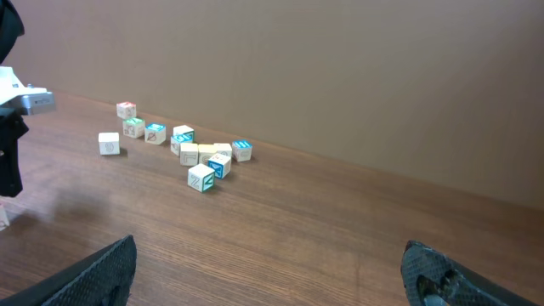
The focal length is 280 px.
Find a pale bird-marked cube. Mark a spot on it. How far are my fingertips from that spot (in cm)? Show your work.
Where the fingertips would meet: pixel (268, 253), depth: about 9.5 cm
Pale bird-marked cube: pixel (201, 178), depth: about 41.9 cm
Ahead = object depth - fingertip depth = 41.9 - 9.5 = 32.4 cm
Right of the fingertips: about -10.4 cm
Down from the fingertips: about 0.5 cm
Total distance = sqrt(ahead^2 + right^2 + down^2) = sqrt(32.4^2 + (-10.4)^2 + 0.5^2) = 34.0 cm
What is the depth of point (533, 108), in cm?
51.7
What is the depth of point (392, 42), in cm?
52.1
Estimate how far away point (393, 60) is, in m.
0.533
